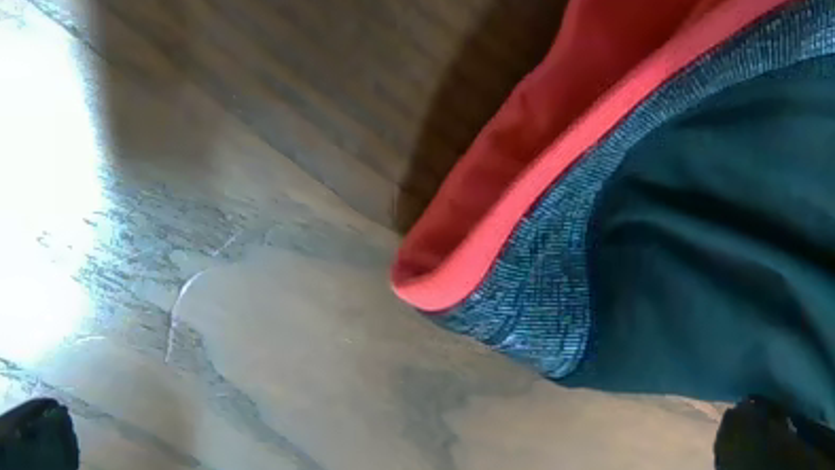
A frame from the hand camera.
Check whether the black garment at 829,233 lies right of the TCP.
yes
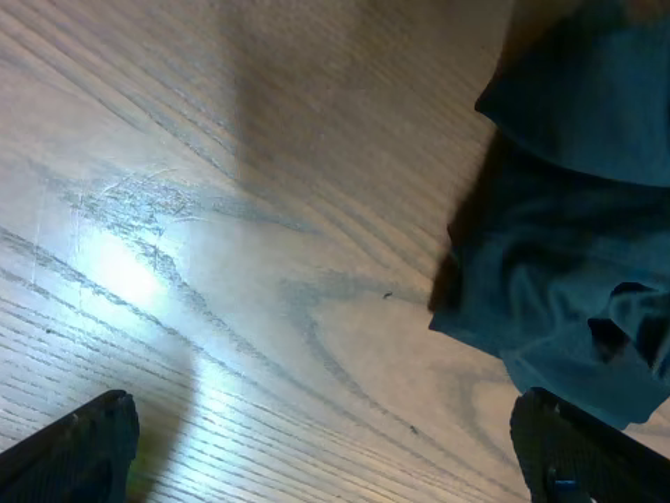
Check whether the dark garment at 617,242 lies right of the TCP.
yes
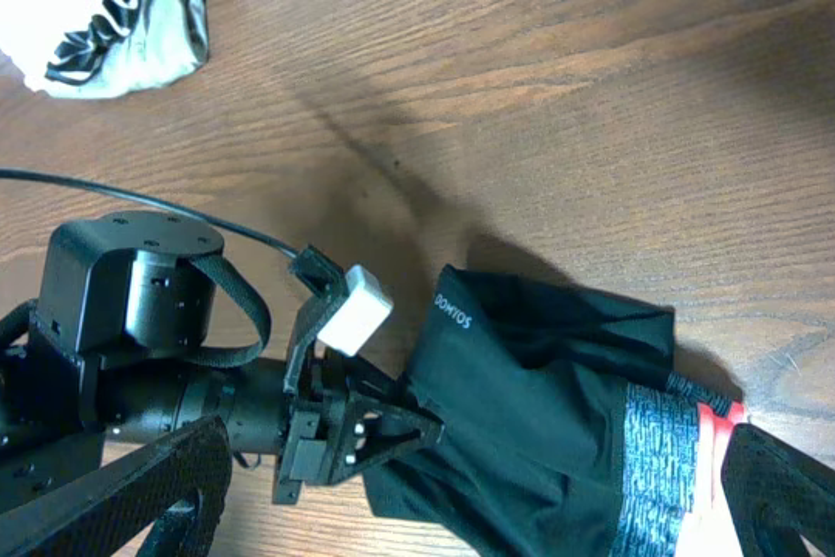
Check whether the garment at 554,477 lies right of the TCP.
yes
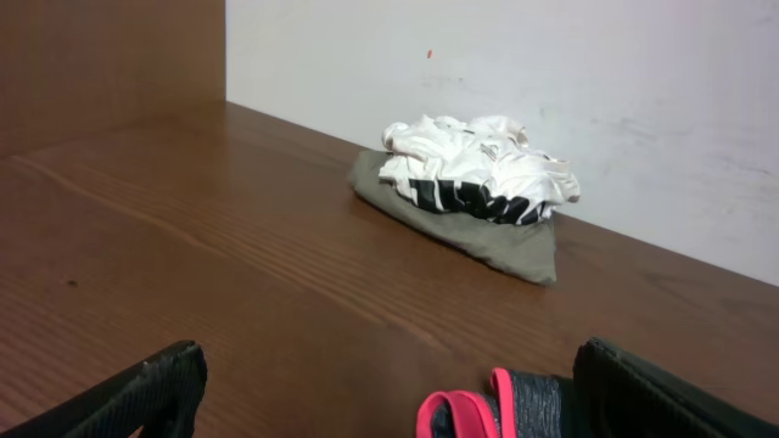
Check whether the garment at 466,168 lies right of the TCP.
yes
